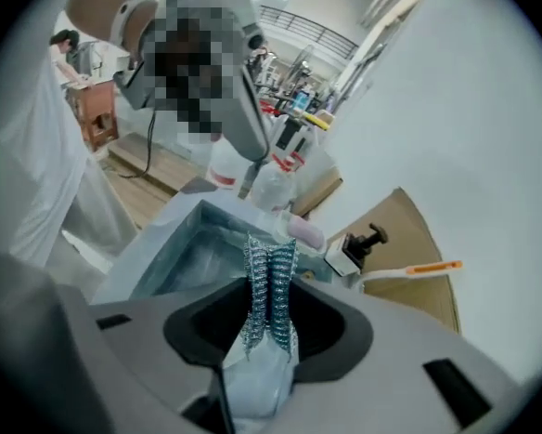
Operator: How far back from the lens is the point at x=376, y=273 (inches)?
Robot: 10.0 in.
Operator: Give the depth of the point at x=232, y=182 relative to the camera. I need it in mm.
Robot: 871 mm.
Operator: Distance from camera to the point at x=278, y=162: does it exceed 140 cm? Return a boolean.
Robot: False
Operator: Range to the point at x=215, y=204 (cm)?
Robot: 28.3 cm.
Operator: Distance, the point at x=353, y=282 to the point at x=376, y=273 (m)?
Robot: 0.060 m.
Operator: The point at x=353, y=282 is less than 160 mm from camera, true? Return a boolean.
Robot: False
